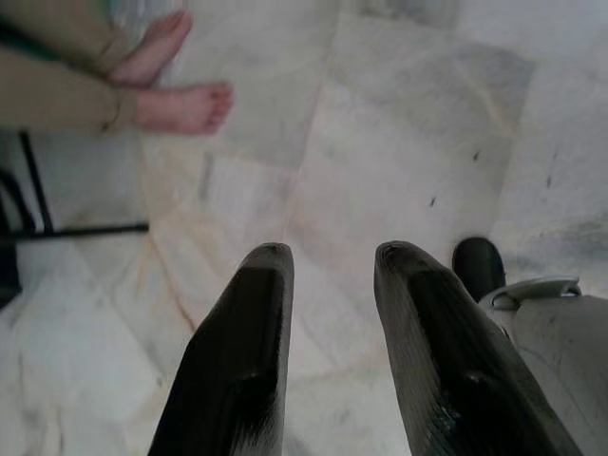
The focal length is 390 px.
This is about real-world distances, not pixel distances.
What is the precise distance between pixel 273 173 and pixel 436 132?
29.7 cm

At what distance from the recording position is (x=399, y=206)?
63.9cm

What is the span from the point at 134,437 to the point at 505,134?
944mm

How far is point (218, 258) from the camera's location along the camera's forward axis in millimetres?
760

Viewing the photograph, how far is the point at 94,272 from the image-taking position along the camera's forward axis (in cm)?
88.0

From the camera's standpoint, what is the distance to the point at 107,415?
860 mm

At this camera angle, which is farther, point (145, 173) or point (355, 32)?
point (145, 173)

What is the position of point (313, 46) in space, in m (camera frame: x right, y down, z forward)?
(0.011, -0.336, 0.705)

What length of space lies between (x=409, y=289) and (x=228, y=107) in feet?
2.459

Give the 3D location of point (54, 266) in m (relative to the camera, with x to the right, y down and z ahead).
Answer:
(-0.613, 0.091, 0.923)

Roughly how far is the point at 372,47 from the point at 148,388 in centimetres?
81.7

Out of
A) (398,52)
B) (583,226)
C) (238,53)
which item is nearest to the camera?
(583,226)

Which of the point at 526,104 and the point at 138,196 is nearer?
the point at 526,104

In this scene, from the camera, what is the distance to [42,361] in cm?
92.8

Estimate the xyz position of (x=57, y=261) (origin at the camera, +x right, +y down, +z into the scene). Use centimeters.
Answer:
(-60.4, 7.9, 92.0)

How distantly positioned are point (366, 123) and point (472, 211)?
0.756 ft

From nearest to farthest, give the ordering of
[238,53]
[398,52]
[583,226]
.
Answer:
[583,226] → [398,52] → [238,53]

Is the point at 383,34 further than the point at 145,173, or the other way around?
the point at 145,173

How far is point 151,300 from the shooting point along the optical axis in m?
0.822

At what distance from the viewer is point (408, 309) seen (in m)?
0.073

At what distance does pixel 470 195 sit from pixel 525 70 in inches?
8.10

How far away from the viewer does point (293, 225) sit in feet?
2.316

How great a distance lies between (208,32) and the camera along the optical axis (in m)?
0.794
